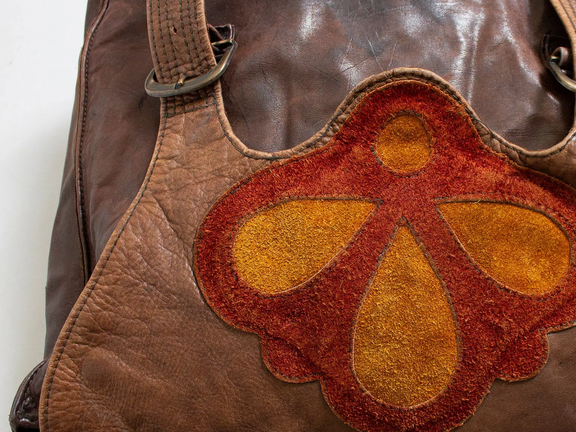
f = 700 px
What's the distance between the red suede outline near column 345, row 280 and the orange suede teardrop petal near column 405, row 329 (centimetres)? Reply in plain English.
In the real scene, the red suede outline near column 345, row 280 and the orange suede teardrop petal near column 405, row 329 are separated by 3.3 cm, point to point.

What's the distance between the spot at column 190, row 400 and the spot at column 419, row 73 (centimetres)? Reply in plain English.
In the real scene, the spot at column 190, row 400 and the spot at column 419, row 73 are separated by 17.2 cm, point to point.

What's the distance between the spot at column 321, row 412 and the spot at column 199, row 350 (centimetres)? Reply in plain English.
In the real scene, the spot at column 321, row 412 and the spot at column 199, row 350 are separated by 5.8 cm, point to point.

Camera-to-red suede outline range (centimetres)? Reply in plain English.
In camera coordinates, the red suede outline has a depth of 29.5 cm.

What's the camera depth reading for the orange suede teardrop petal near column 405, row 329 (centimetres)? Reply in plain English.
Measured from the camera, the orange suede teardrop petal near column 405, row 329 is 29.5 cm away.

